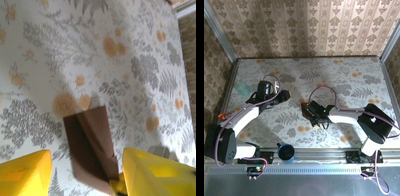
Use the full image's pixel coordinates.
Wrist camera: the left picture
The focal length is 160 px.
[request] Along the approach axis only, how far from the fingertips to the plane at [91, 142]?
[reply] 13.8 cm
